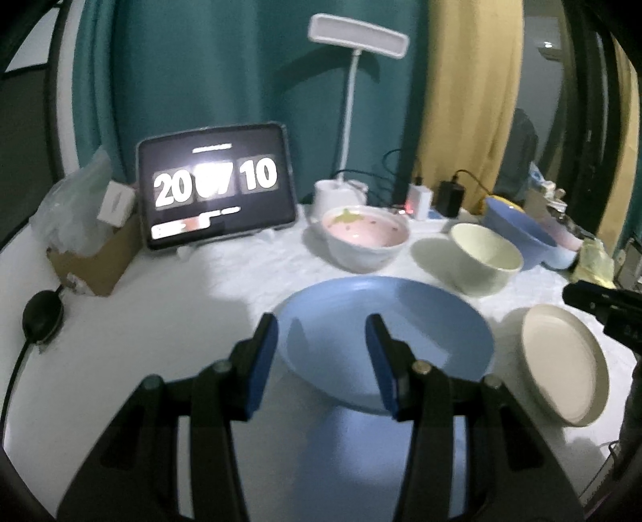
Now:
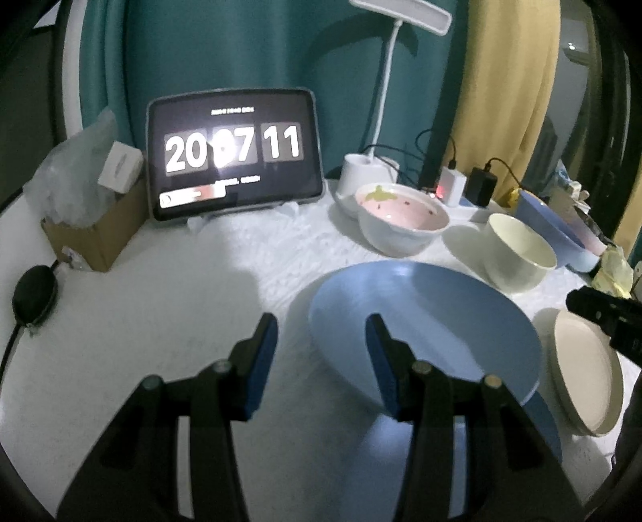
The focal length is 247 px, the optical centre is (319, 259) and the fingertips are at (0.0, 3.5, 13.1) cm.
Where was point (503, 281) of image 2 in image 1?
[470, 286]
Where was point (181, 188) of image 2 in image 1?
[170, 221]
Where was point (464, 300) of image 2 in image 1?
[430, 308]
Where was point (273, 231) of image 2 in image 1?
[253, 256]
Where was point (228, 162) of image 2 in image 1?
[210, 195]
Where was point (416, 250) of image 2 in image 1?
[380, 265]
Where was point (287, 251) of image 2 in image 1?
[265, 273]
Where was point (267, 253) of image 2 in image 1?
[247, 276]
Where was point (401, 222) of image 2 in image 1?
[367, 240]
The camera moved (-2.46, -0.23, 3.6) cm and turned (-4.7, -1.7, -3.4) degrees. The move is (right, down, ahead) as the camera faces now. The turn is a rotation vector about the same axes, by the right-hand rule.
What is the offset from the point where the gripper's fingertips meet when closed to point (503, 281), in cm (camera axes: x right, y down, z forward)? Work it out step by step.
Same point in image 1: (470, 286)
Lens distortion: too large to triangulate
Estimated depth ≈ 24.4 cm
Right of the camera ≈ 23.1 cm
Down from the camera ≈ 2.7 cm
Offset = (right, down, depth) − fingertips = (23.1, 2.7, 24.4) − (0.0, 3.5, 13.1) = (23.1, -0.8, 11.3) cm
Would the fingertips close on that exact spot? no
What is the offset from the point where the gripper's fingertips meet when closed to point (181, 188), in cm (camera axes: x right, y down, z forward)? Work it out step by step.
Same point in image 1: (170, 221)
Lens distortion: too large to triangulate
Estimated depth ≈ 27.5 cm
Right of the camera ≈ -17.7 cm
Down from the camera ≈ -9.1 cm
Offset = (right, down, depth) − fingertips = (-17.7, -9.1, 27.5) − (0.0, 3.5, 13.1) = (-17.7, -12.6, 14.4) cm
Would the fingertips close on that exact spot? no
